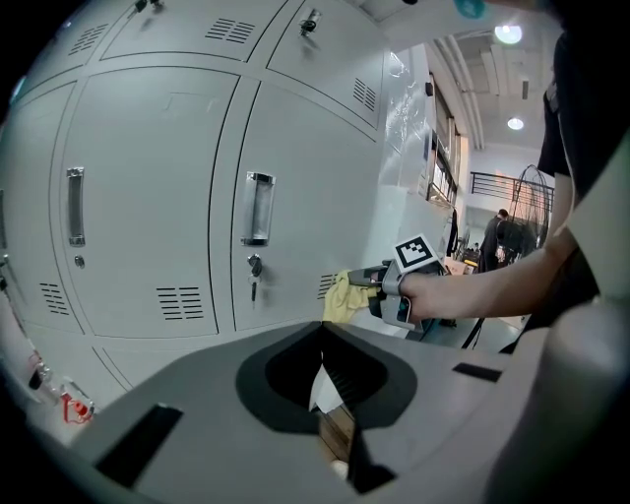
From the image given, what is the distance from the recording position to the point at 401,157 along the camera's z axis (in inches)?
18.58

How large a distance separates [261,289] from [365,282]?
7.70 inches

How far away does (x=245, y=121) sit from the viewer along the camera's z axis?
154 mm

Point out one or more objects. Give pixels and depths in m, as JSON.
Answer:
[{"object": "handle", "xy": [257, 208], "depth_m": 0.203}, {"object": "door", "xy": [296, 198], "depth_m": 0.232}, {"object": "cloth", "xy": [344, 296], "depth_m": 0.312}]

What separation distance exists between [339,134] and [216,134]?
20.6 centimetres

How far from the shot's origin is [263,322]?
264 mm

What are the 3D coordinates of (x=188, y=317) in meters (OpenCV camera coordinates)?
(-0.209, 0.108, 0.183)

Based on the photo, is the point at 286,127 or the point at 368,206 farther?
the point at 368,206

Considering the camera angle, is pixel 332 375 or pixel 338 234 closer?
pixel 332 375

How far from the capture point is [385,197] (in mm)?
345

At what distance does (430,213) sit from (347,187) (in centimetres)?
34.6

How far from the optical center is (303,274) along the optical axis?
0.28 m

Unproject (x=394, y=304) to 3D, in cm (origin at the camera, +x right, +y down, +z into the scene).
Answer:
(12.8, 9.1, 22.5)

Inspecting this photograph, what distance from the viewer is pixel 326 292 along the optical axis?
336 mm

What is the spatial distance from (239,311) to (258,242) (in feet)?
0.42

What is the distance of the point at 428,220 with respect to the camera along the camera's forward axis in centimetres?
42.7

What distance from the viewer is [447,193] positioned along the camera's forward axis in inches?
117.24

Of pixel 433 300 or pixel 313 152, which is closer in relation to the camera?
pixel 433 300
